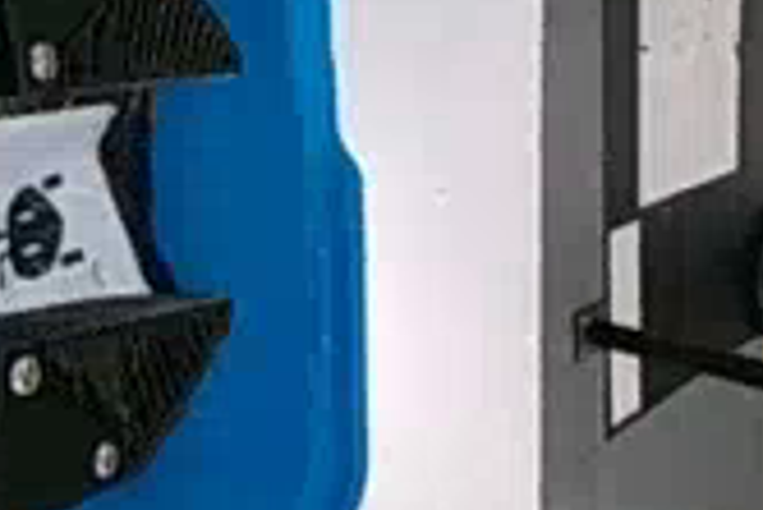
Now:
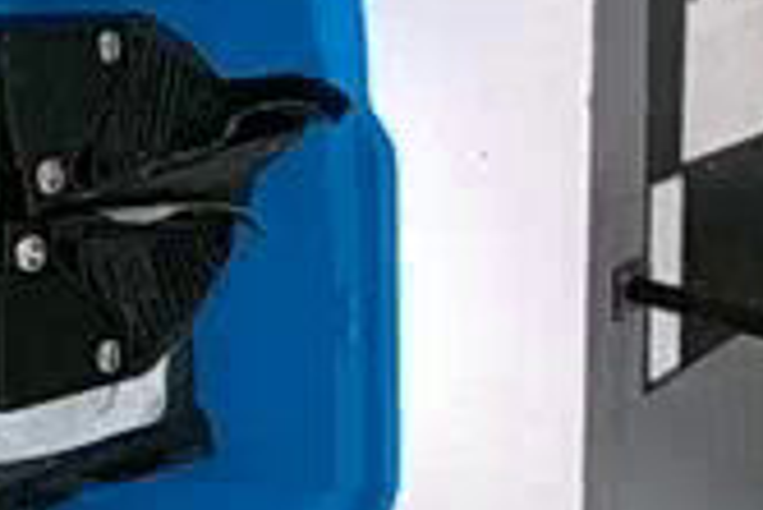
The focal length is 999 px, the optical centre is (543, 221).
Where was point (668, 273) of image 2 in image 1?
[628, 315]
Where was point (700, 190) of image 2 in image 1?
[657, 234]
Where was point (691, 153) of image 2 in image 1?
[648, 198]
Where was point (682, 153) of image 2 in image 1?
[639, 198]
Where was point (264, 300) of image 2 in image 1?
[244, 317]
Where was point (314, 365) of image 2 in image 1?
[290, 373]
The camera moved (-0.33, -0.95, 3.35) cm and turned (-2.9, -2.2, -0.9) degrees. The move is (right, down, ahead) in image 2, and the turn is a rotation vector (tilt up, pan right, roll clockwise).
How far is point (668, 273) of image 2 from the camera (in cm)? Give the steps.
Same point in image 1: (628, 315)
Lens distortion: small
With the camera's turn undone = (628, 315) rotated by (2.9, 2.2, 0.9) degrees = (665, 266)
Disparity in y = 266 - 273 = -7 px, too small to triangulate
Estimated depth ≈ 198.1 cm
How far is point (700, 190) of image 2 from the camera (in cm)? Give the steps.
Same point in image 1: (657, 234)
Lens distortion: small
With the camera's turn undone = (657, 234) rotated by (2.9, 2.2, 0.9) degrees = (696, 185)
Disparity in y = 185 - 190 = -5 px, too small to triangulate
Estimated depth ≈ 201.7 cm
